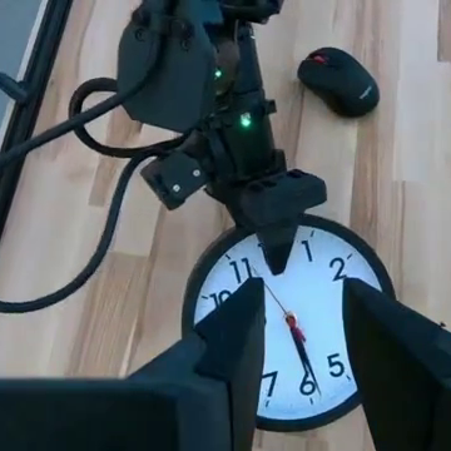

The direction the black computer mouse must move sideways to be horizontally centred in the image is left.
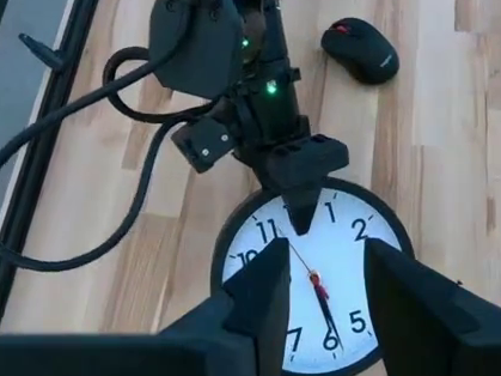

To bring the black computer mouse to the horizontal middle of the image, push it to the left.
